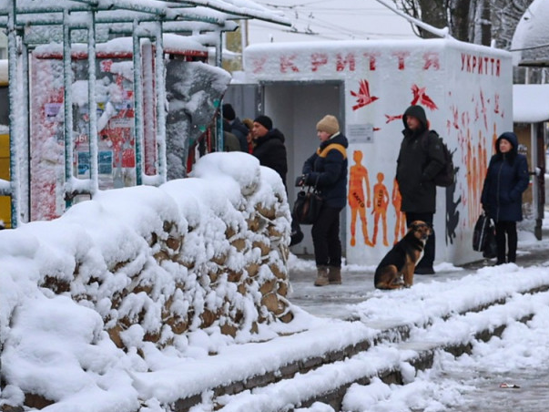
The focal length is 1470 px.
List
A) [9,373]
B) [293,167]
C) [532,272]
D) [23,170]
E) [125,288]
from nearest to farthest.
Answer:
1. [9,373]
2. [125,288]
3. [23,170]
4. [532,272]
5. [293,167]

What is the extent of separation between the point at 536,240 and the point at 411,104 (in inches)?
278

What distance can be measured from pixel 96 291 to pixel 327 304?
607 cm

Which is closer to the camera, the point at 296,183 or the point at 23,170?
the point at 23,170

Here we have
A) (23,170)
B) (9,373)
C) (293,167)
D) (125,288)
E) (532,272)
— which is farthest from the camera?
(293,167)

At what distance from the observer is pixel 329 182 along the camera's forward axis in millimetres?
15770

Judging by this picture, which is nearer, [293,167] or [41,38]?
[41,38]

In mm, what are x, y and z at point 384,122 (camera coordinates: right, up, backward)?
(1307, 988, -17362)

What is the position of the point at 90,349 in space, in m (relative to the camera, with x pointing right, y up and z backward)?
(-0.91, -0.71, -7.33)

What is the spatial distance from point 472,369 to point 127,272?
420cm

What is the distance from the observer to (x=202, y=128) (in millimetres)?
12657

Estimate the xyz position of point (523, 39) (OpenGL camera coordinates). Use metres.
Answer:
(4.74, 3.16, -27.70)

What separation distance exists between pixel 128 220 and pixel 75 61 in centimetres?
773

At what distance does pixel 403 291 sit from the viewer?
1469 cm

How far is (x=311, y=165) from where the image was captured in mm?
15989

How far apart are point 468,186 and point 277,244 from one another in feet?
26.9

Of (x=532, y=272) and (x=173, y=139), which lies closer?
(x=173, y=139)

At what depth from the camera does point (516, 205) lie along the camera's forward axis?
1767cm

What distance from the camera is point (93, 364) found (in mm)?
7363

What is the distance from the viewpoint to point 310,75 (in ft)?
58.3

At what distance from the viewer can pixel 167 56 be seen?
46.0 ft

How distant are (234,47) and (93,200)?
6779 centimetres

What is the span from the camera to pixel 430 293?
14268mm
